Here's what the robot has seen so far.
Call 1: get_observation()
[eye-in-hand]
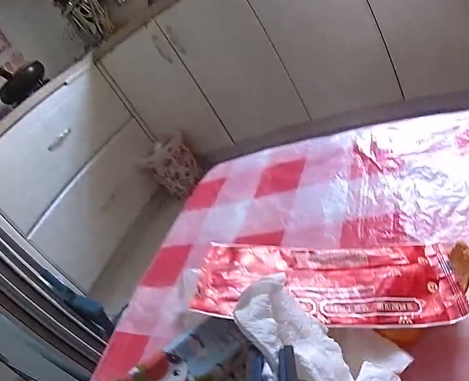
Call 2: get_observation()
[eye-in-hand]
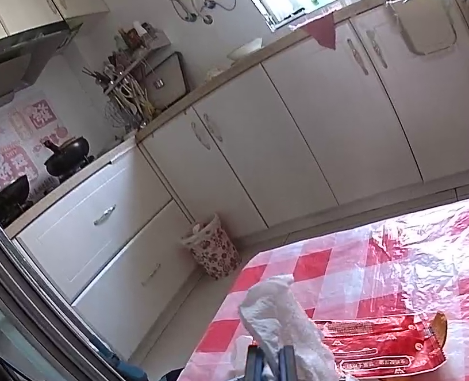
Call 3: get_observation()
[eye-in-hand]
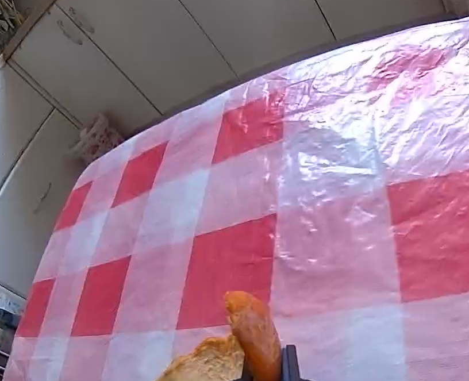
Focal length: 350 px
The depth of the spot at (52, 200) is 129.0cm.
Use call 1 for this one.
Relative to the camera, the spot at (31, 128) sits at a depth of 116.1cm.
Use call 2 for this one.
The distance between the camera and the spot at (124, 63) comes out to 198.3cm.
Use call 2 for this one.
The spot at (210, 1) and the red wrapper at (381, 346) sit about 189.2cm from each other.
